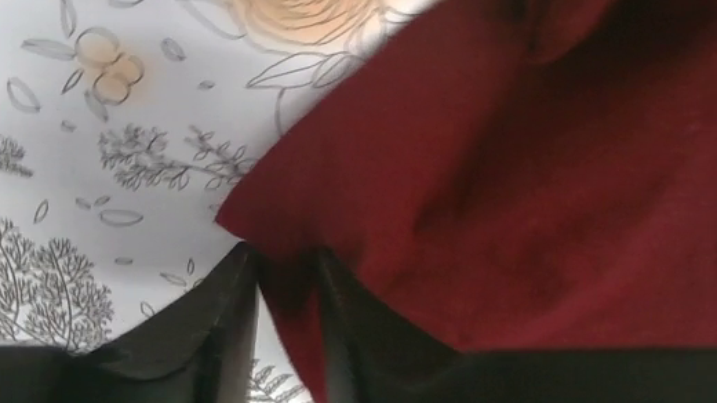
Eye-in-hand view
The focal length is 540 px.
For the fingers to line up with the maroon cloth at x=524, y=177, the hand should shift 6 cm right.
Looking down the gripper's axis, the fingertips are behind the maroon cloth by 1 cm.
